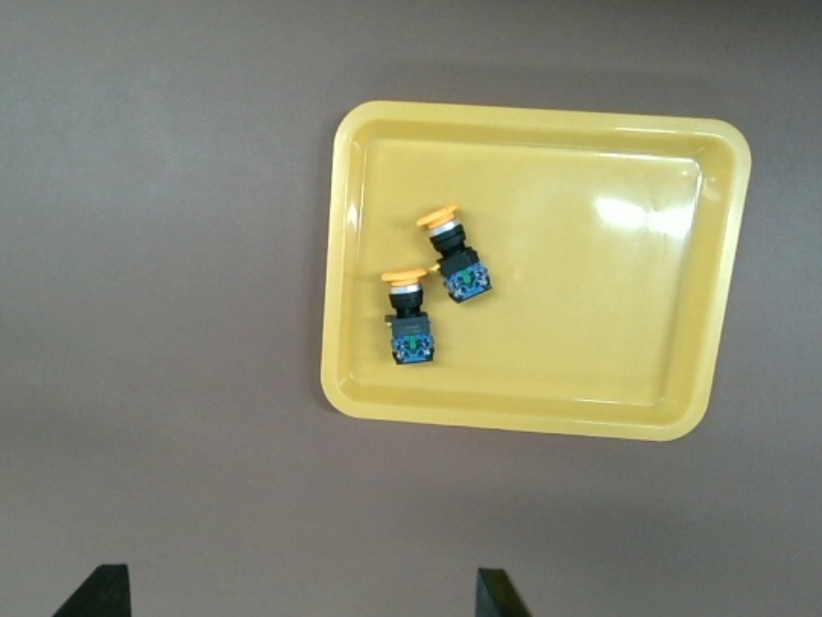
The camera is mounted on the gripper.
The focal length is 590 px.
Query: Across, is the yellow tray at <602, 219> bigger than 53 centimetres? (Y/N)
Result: N
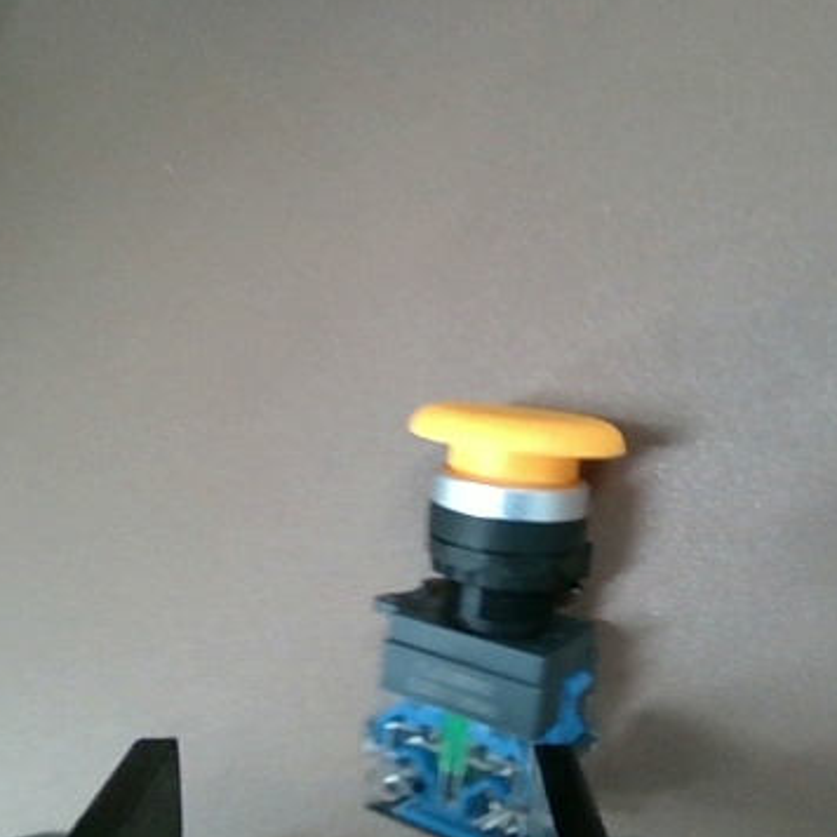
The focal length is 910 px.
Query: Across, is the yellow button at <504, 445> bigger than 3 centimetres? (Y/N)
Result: N
